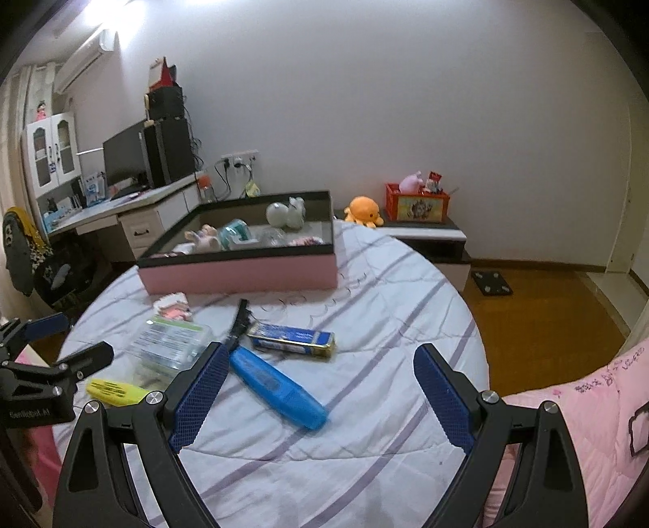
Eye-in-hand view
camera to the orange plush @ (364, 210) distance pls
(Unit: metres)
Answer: I'd estimate 1.138 metres.
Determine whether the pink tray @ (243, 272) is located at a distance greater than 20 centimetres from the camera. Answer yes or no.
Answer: yes
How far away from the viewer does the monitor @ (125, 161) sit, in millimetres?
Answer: Roughly 1155 millimetres from the viewpoint.
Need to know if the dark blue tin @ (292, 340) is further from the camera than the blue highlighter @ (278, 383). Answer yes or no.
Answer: yes
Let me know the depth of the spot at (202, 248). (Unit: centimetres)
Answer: Its depth is about 33.5 centimetres.
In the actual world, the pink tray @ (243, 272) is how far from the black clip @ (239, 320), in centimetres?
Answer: About 7.1 centimetres, straight-line.
